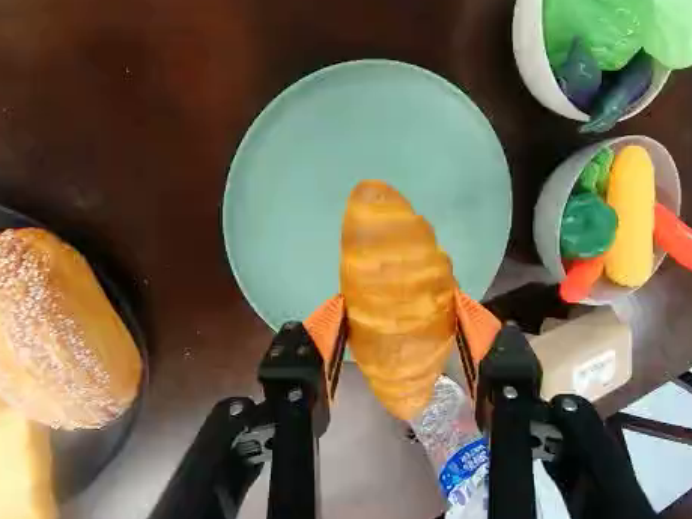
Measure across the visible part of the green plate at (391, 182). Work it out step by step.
Physical span ≈ 24.2 cm
Edge pixels: (223, 209), (505, 165)
Span in pixels = √((505 − 223)² + (209 − 165)²) = 285 px
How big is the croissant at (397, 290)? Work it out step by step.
Physical span ≈ 12.5 cm
Edge pixels: (397, 191), (397, 415)
Span in pixels = 415 − 191 = 224 px
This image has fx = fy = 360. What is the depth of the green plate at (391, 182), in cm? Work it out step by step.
Depth = focal length × physical span / span in pixels = 360 × 24.2 / 285 = 30.6 cm
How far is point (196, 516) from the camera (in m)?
0.09
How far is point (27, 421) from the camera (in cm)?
22.1
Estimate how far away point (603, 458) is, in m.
0.10
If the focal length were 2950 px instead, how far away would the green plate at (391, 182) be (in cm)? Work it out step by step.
Depth = focal length × physical span / span in pixels = 2950 × 24.2 / 285 = 250.5 cm
